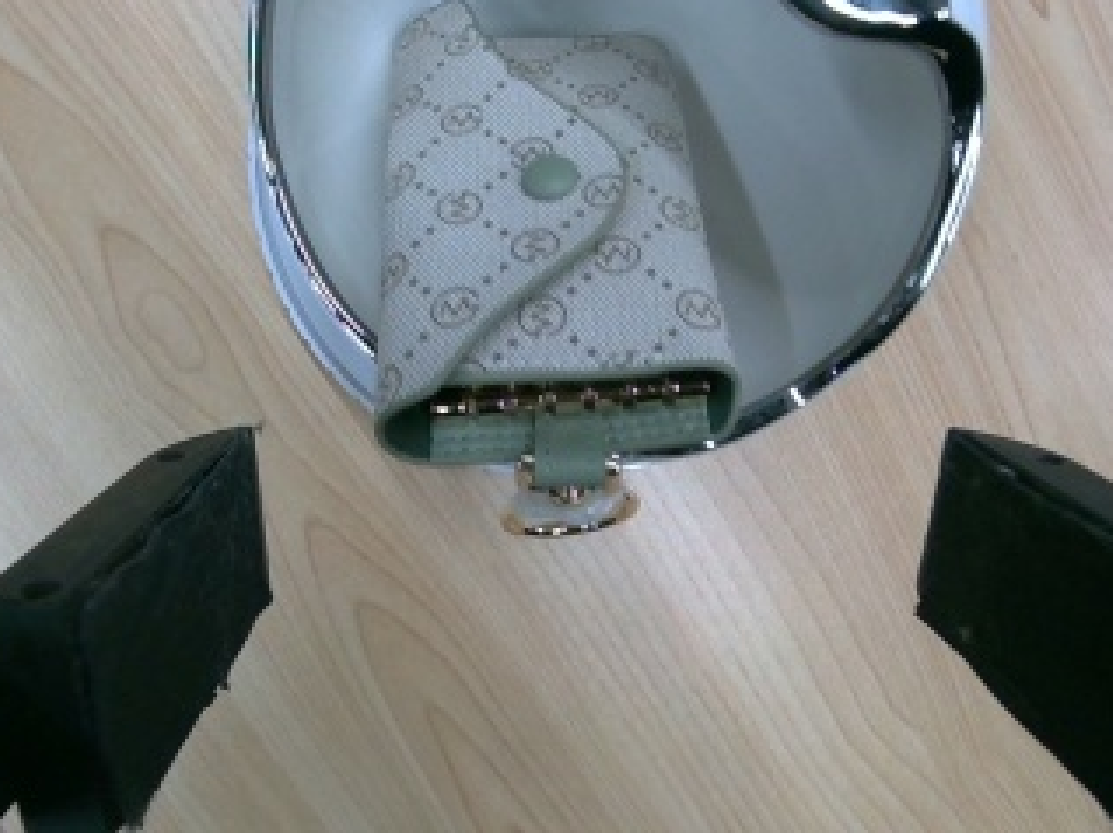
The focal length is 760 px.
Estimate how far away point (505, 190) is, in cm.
14.2
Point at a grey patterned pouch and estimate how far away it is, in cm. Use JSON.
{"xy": [558, 358], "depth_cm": 12.7}
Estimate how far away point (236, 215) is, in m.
0.210
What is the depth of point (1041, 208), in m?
0.247
